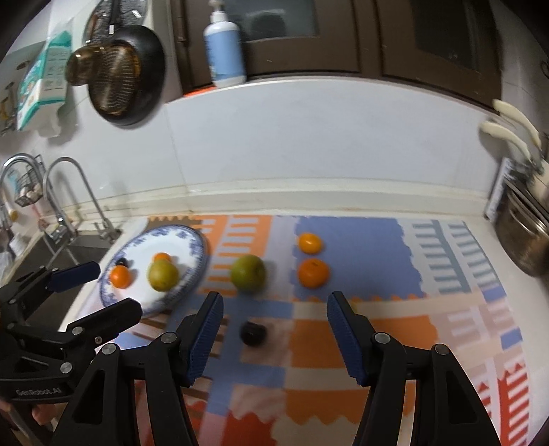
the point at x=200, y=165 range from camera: 41.2 cm
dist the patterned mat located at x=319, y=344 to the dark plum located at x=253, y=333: 7.5 cm
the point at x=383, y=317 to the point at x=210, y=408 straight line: 22.6 cm
